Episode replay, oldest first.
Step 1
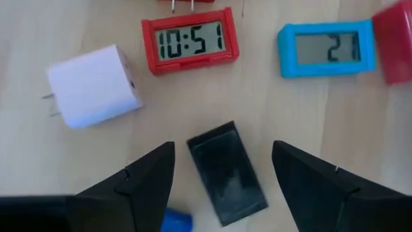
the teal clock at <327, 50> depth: 15.2 centimetres
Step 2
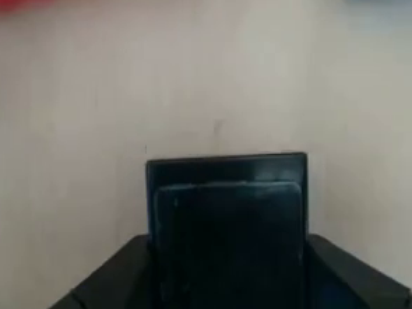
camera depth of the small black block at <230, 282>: 9.3 centimetres
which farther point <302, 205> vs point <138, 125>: point <138, 125>
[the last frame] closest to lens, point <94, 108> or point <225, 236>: point <225, 236>
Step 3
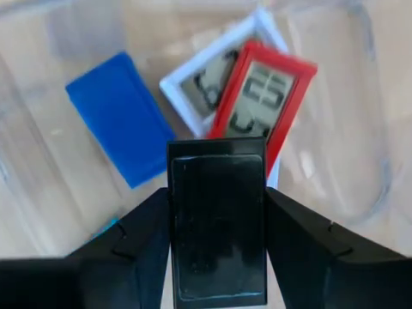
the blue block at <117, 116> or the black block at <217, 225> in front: the black block
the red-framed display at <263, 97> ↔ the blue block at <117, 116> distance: 7.1 centimetres
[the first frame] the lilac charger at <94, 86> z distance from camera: 13.0 centimetres
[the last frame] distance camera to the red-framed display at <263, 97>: 13.0 centimetres
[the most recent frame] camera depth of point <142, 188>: 17.1 centimetres
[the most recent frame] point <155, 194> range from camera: 9.8 centimetres
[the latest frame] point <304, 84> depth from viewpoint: 12.9 centimetres
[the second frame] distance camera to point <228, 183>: 9.3 centimetres
